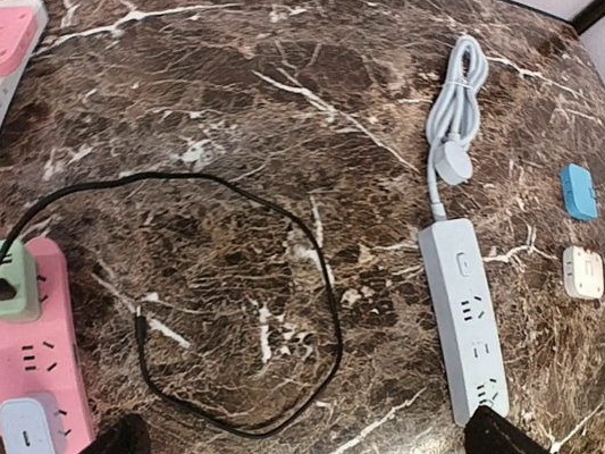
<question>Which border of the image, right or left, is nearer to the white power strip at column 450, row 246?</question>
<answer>right</answer>
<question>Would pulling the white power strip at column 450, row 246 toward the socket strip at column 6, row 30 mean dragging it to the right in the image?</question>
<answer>no</answer>
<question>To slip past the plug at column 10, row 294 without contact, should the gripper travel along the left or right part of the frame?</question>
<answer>right</answer>
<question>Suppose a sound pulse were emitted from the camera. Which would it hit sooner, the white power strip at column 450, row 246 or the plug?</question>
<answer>the plug</answer>
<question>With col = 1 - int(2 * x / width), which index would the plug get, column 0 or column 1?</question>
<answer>column 1</answer>
